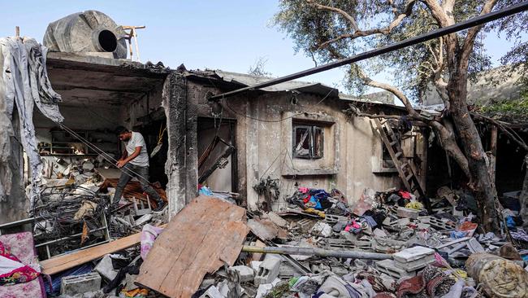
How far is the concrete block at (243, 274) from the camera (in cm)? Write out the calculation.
Opposite edges: (232, 270), (253, 270)
Physical size: about 31.9 cm
Size in pixels = 253 - 232 = 21 px
Focal length: about 310 px
Distance from the camera = focal length * physical size / size in pixels = 310 * 31.9 / 21 = 470.9 cm
